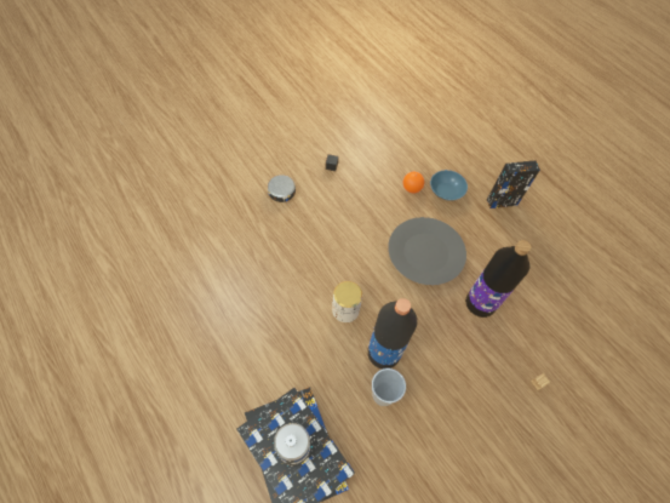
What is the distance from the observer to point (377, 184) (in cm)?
151.6

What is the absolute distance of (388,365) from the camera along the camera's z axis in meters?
1.185

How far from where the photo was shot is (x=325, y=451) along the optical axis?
42.07 inches

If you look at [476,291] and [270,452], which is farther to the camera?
[476,291]

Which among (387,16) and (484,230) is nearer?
(484,230)

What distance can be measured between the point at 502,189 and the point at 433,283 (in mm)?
355

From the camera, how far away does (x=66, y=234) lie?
1.382 metres

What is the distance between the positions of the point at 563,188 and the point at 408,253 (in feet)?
1.918

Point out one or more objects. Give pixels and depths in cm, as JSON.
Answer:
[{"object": "cup", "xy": [388, 387], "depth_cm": 118.8}, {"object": "bowl", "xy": [448, 184], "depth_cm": 152.2}, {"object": "plate", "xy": [427, 251], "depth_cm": 139.4}, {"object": "bottle", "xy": [391, 333], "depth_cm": 101.0}]

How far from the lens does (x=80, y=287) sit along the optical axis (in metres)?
1.299

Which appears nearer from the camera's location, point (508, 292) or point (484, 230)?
point (508, 292)

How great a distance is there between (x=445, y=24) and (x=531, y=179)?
90.7 centimetres

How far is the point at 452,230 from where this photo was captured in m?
1.417

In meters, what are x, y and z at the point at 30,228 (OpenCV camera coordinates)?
(-0.885, -0.066, 1.388)

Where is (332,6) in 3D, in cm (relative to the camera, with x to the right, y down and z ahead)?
(-0.9, -99.9, 196.9)

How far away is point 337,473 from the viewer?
41.19 inches

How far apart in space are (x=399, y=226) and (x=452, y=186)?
0.249m

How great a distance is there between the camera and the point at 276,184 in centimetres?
145.7
